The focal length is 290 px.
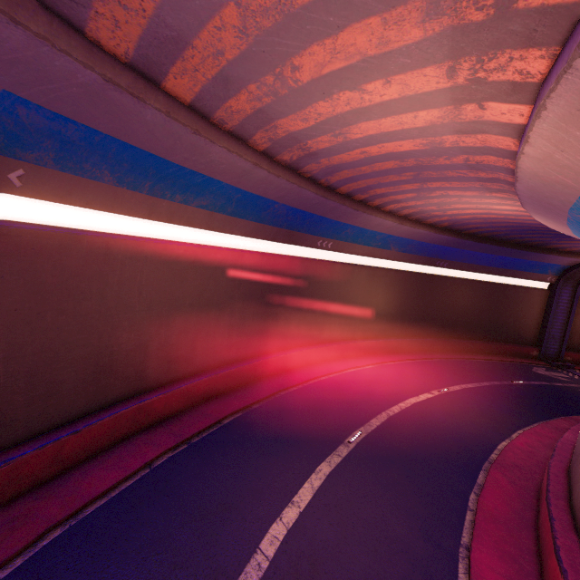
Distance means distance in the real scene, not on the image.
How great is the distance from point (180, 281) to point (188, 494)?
310 inches

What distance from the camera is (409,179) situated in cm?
1360

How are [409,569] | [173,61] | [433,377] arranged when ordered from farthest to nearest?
[433,377] → [409,569] → [173,61]

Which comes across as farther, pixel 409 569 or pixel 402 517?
pixel 402 517

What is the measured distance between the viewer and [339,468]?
11.3m

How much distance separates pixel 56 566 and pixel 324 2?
42.4 feet

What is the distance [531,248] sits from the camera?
27.0 metres

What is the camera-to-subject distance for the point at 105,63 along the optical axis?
5992 mm

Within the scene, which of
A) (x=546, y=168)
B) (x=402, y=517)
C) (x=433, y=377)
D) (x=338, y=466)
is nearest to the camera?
(x=546, y=168)

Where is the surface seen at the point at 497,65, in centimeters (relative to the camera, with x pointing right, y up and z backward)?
(377, 408, -528)

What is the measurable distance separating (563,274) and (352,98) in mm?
34939

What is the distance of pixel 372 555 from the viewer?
806 centimetres

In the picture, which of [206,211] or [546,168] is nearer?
[546,168]

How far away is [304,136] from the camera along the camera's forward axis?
32.6ft

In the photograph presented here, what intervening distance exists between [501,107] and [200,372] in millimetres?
14875

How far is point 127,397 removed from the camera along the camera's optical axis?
11.5 meters

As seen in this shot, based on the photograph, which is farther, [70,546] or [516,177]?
[516,177]

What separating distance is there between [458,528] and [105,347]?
43.5 ft

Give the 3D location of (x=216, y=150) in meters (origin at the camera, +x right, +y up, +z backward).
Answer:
(-2.41, 4.54, -9.47)

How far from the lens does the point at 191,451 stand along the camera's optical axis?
36.5 feet

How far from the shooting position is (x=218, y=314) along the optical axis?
1499 centimetres

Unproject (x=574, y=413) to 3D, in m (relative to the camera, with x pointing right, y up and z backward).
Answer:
(18.81, -8.19, -19.20)

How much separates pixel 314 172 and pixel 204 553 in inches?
545
